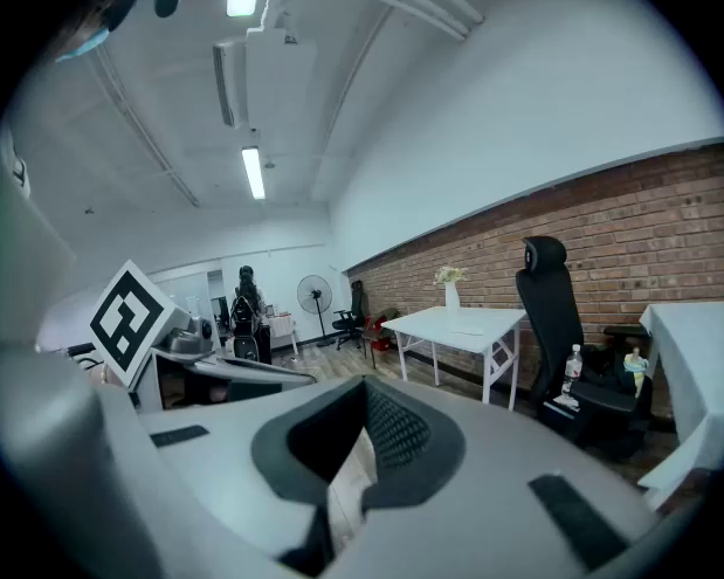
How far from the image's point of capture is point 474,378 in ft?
4.452

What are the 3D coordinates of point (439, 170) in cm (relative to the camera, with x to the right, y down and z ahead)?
(61.6, -96.1, 119.0)

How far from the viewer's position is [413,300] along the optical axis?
2024mm

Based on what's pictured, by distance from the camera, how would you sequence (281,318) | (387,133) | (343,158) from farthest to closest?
(281,318) → (343,158) → (387,133)

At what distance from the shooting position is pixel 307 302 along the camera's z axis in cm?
352.9

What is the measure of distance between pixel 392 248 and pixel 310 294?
2151mm

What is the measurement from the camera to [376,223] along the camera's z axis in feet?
7.282

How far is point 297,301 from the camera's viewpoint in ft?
11.726

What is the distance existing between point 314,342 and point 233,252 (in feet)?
8.340

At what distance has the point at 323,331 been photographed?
358.0cm

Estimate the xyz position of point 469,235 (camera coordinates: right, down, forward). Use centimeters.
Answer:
(84.9, -42.7, 123.4)

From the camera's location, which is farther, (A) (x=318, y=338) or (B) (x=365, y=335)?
(A) (x=318, y=338)

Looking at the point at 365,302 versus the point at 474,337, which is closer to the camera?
the point at 474,337

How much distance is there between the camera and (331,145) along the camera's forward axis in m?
2.136

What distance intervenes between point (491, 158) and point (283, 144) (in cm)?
260.1

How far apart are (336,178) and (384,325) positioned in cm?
299.9

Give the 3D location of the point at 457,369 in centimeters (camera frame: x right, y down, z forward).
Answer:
(94.9, 79.1, 153.4)

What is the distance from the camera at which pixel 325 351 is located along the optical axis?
3.080 m

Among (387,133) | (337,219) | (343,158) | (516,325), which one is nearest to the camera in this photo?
(516,325)

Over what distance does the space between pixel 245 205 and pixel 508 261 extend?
4.504m

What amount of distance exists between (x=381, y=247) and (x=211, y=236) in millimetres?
3520

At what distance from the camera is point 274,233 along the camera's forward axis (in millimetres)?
3464

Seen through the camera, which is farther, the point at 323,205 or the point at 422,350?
the point at 323,205
